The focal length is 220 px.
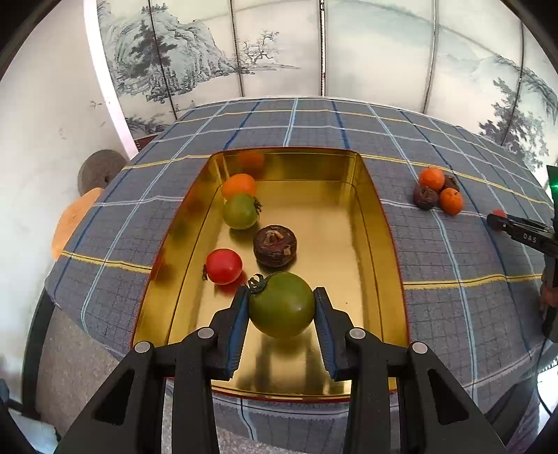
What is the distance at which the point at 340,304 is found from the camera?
16.6 centimetres

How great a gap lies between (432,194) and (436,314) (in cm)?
14.9

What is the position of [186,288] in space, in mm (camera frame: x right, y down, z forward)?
(-86, 48, 179)

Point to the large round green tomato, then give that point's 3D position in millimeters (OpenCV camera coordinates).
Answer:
[281,305], at (1, 32, 98)

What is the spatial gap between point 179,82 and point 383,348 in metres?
1.458

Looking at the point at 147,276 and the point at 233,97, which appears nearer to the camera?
the point at 147,276

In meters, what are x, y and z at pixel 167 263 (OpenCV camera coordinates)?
(-0.092, 0.022, 0.157)

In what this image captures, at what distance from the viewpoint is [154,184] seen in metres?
0.294

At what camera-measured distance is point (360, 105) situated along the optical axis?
48.4 cm

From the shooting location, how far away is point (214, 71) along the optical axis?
2.936 feet

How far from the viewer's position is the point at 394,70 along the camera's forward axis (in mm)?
610

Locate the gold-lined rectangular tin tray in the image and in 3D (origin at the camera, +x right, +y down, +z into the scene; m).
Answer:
(378,224), at (0.084, -0.010, 0.168)

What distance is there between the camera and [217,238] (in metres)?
0.216

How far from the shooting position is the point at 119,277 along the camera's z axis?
189 millimetres

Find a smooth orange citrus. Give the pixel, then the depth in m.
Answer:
(239, 186), 0.222 m

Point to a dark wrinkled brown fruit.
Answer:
[274, 245]

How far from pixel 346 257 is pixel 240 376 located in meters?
0.139

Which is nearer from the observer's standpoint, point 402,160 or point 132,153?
point 402,160

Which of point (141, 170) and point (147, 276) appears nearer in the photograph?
point (147, 276)

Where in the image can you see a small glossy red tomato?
(223, 266)

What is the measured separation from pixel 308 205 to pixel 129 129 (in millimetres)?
1730

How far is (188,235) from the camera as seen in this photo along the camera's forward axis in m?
0.195

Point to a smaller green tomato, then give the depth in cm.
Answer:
(240, 211), 19.9 cm
